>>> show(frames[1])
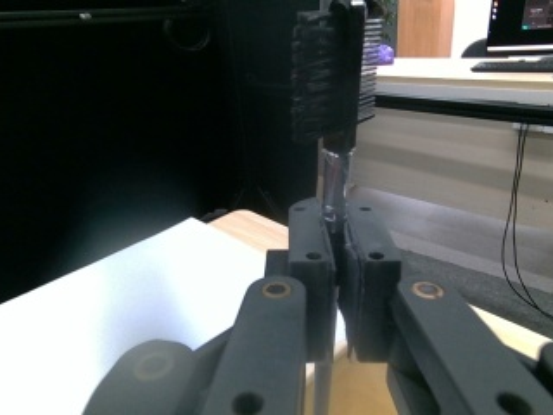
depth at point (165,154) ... 116 cm
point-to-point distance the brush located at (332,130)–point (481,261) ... 161 cm
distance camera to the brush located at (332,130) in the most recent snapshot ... 9 cm
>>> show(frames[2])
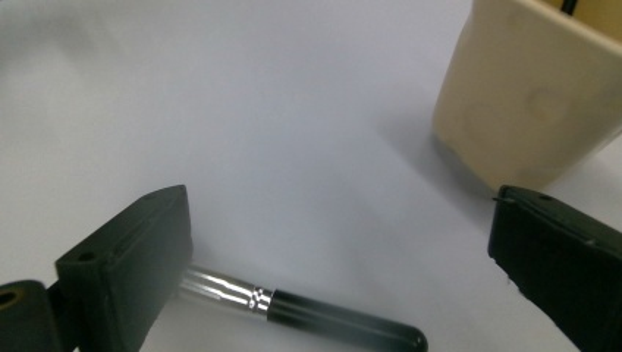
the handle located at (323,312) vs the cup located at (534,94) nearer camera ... the cup
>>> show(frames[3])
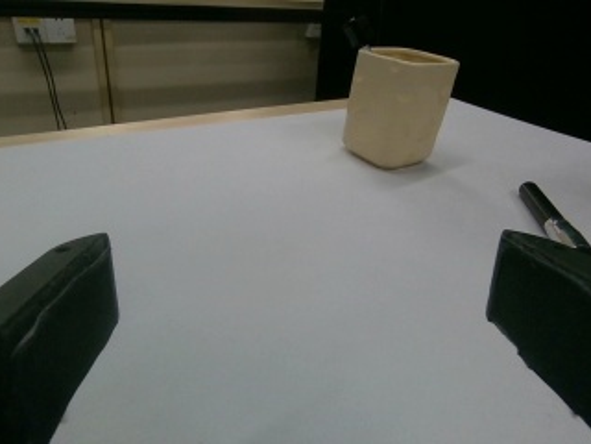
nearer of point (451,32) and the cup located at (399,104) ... the cup located at (399,104)
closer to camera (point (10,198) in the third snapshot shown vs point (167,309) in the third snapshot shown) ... point (167,309) in the third snapshot shown
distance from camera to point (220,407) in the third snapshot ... 18 cm
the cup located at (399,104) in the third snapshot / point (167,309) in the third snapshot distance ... 29 cm
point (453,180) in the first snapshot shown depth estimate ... 137 cm
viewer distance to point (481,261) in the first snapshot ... 146 cm
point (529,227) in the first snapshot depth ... 126 cm
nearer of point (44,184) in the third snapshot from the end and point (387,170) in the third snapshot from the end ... point (44,184) in the third snapshot from the end
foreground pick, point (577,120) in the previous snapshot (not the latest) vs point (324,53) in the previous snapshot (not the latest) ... point (577,120) in the previous snapshot (not the latest)
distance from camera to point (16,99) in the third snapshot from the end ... 87 cm
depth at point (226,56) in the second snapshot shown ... 29 cm
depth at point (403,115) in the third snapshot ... 40 cm
